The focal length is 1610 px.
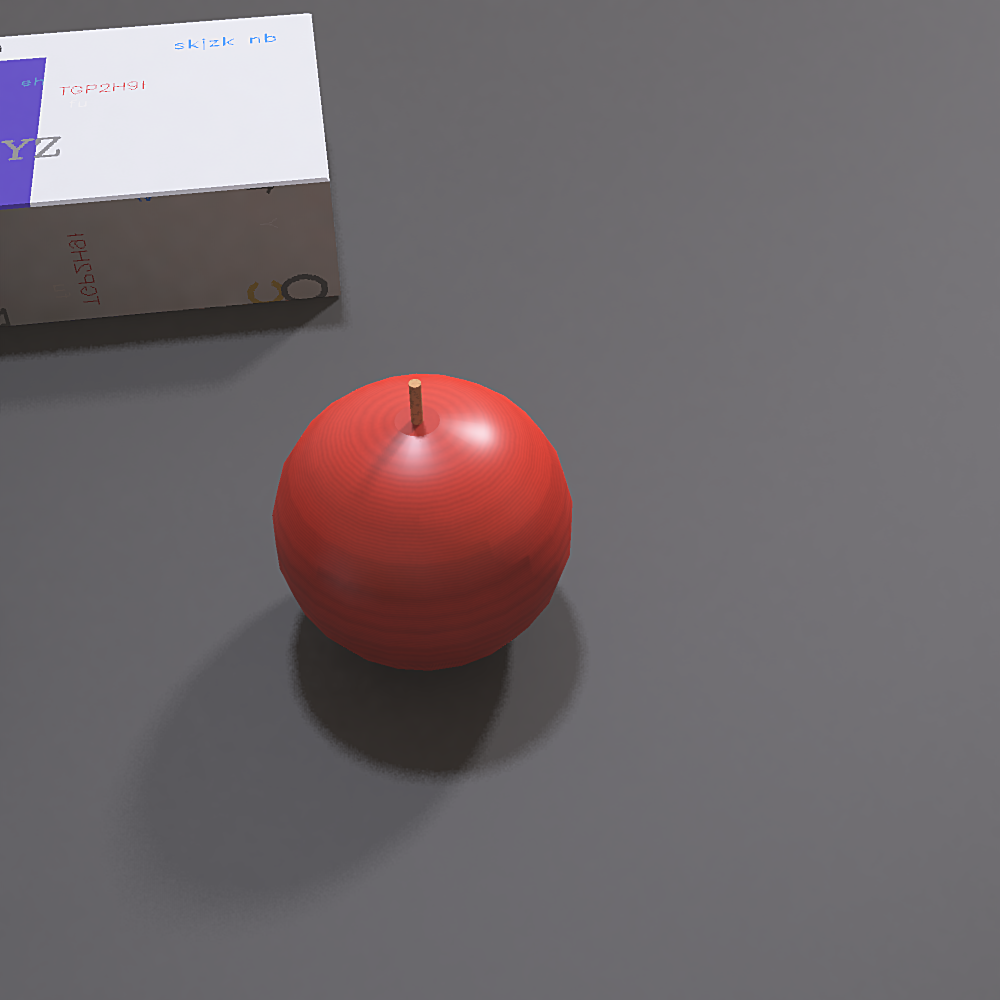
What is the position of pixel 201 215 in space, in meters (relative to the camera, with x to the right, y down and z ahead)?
(-0.078, -0.075, 0.422)

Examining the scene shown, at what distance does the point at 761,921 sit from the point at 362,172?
0.270 m

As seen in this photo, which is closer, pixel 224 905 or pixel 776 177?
pixel 224 905

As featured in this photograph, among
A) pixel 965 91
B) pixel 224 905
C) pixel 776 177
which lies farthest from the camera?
pixel 965 91

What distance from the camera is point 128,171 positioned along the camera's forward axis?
42.3cm

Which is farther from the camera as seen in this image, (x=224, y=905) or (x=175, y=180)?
(x=175, y=180)

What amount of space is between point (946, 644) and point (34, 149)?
0.876ft

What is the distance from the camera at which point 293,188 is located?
420 mm

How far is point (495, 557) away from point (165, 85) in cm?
20.6

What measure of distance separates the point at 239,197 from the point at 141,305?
0.045m

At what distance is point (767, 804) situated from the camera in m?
0.331

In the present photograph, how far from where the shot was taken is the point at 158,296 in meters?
0.439

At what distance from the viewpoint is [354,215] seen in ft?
1.557

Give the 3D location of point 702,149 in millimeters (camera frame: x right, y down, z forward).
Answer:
(63, -108, 497)

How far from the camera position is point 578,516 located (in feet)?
1.275

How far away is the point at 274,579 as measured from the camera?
375mm

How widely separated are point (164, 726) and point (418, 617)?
6.6cm

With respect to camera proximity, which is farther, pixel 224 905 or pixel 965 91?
pixel 965 91

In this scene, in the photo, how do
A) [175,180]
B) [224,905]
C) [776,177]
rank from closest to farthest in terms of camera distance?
[224,905] → [175,180] → [776,177]

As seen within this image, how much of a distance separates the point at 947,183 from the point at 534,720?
0.235m

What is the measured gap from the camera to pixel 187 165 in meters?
0.424

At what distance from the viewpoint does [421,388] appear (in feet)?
1.098

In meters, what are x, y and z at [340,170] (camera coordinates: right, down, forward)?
(-0.049, -0.101, 0.491)
